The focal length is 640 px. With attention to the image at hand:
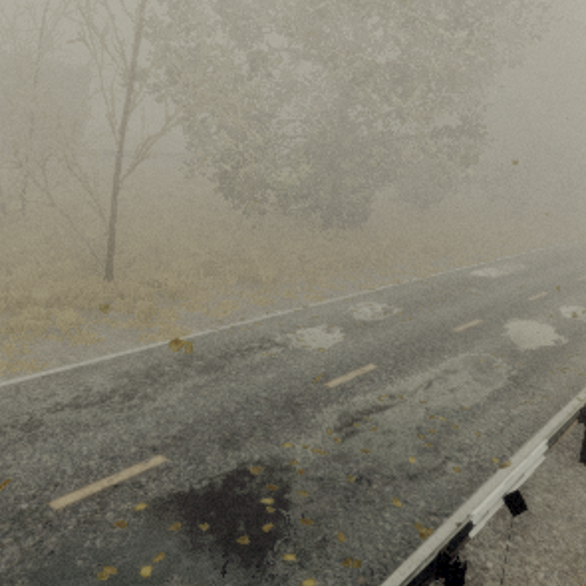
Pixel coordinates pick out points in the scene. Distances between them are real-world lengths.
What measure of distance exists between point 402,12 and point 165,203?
1491 centimetres

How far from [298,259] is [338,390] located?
10967mm

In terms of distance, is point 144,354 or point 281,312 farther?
point 281,312

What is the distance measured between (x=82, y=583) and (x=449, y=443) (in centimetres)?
567

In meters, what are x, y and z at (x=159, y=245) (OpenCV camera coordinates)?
(-4.07, -1.69, 21.68)

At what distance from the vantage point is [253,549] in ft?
27.2

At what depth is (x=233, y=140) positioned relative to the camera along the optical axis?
22.7 m

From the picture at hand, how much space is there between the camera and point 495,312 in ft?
59.2

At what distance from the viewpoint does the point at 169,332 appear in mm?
14836

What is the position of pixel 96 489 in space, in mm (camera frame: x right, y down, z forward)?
(-2294, 2311, 9143)

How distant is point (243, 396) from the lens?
11866 mm

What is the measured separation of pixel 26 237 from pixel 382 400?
43.7ft

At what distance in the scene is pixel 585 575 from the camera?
835 centimetres

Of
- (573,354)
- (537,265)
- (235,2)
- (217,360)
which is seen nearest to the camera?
(217,360)

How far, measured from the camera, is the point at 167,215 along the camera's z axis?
1046 inches

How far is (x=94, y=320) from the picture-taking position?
15286mm

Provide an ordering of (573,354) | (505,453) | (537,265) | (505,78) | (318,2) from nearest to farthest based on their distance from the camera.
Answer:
(505,453)
(573,354)
(318,2)
(537,265)
(505,78)

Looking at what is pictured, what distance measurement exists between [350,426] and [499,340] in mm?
6355

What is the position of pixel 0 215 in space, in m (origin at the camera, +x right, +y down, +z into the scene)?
(-9.41, -2.83, 23.44)

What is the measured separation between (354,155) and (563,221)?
687 inches

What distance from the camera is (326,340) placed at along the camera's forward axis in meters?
14.8

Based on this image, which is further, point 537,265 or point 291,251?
point 537,265
